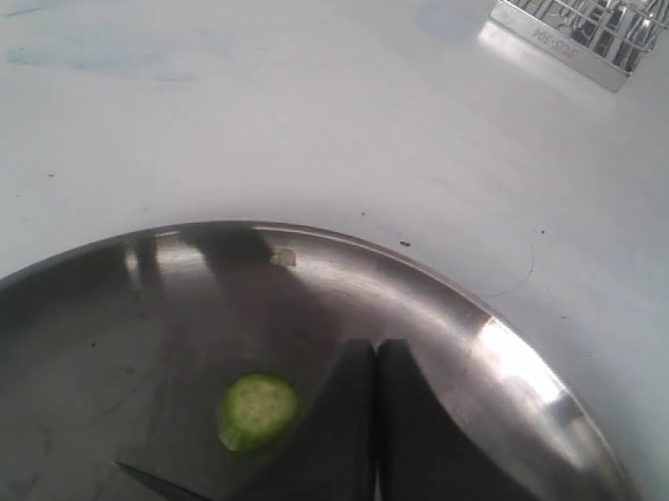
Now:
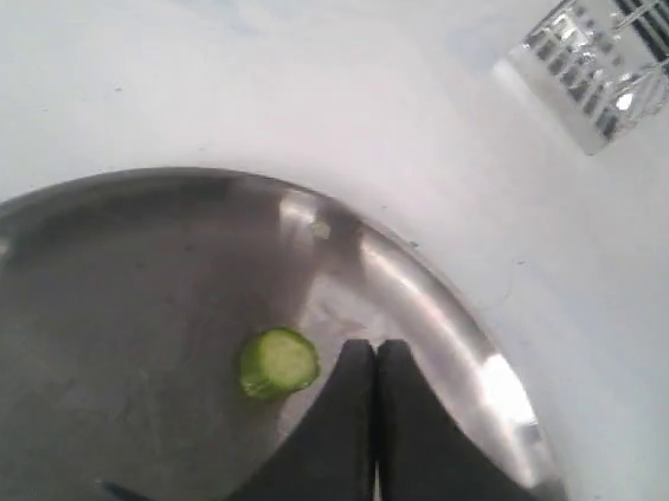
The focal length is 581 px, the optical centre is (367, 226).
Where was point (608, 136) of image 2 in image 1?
[631, 66]
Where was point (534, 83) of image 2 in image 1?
[528, 36]
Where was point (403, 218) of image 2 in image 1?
[387, 220]
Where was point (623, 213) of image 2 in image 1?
[668, 142]
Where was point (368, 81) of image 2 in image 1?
[329, 92]
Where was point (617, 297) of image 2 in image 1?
out of view
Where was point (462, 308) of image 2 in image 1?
[463, 299]
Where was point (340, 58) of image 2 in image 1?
[293, 79]
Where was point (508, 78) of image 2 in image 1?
[495, 40]
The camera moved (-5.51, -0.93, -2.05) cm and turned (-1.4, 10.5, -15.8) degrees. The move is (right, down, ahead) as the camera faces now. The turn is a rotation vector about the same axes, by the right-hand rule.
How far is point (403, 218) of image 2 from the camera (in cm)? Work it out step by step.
Match in image 1: (387, 220)
Lens distortion: small
Without the rotation = (387, 220) rotated by (1.4, -10.5, 15.8) degrees = (284, 197)
Disparity in x = 284 - 403 = -119 px
Pixels from centre = 284 - 367 = -83 px
Depth = (focal length * move right - pixels from centre * move ahead) / disparity = (581 * (-5.51) - (-83) * (-2.05)) / (-119) = (-3201.31 - 170.15) / (-119) = -3371.46 / (-119) = 28.3 cm
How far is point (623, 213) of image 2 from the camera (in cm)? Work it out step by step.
Match in image 1: (668, 142)
Lens distortion: small
Without the rotation = (668, 142) rotated by (1.4, -10.5, 15.8) degrees = (557, 200)
Disparity in x = 557 - 623 = -66 px
Pixels from centre = 557 - 367 = 190 px
Depth = (focal length * move right - pixels from centre * move ahead) / disparity = (581 * (-5.51) - 190 * (-2.05)) / (-66) = (-3201.31 - (-389.5)) / (-66) = -2811.81 / (-66) = 42.6 cm
